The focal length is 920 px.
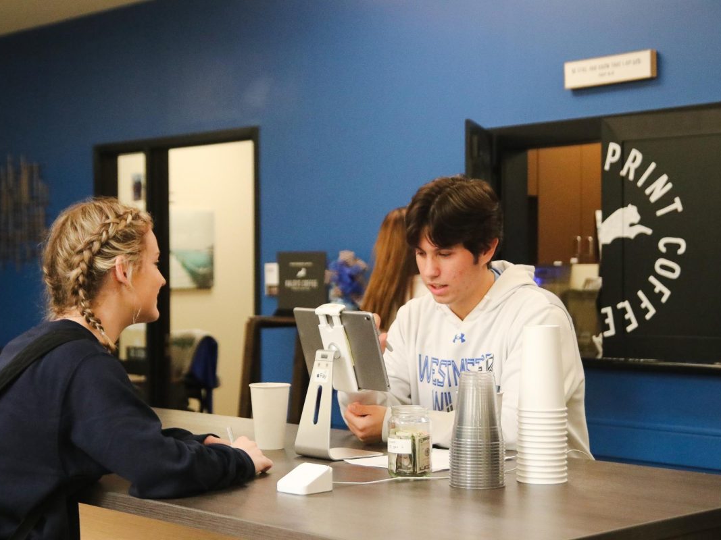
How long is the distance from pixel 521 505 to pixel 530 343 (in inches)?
13.1

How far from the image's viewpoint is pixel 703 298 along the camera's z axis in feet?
11.4

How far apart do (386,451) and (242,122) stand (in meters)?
3.28

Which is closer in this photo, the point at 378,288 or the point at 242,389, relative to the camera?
the point at 378,288

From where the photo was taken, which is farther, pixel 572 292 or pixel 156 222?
pixel 156 222

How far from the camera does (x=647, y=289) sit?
3.61m

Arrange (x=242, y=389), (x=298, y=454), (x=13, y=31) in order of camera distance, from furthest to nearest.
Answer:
(x=13, y=31), (x=242, y=389), (x=298, y=454)

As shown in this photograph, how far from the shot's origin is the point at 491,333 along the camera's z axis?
2.32 m

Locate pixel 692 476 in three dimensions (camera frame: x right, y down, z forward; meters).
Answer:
(0.66, 0.41, 1.83)

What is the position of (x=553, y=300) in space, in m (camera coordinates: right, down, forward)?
(0.47, 0.08, 2.26)

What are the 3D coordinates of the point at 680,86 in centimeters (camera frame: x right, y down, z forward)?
(124, -71, 357)

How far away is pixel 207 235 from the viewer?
23.7 feet

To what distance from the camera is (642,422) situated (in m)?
3.65

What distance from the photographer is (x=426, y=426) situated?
180cm

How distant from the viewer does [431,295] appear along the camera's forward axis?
2490 millimetres

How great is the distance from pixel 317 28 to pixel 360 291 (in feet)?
4.62

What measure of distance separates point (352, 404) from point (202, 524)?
2.27 feet

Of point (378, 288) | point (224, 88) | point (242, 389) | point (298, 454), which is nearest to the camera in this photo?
point (298, 454)

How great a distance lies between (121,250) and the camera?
1.83m

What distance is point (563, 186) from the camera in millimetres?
4277

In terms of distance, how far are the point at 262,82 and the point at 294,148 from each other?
17.4 inches

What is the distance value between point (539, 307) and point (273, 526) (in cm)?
101

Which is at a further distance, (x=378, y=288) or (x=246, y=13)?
(x=246, y=13)
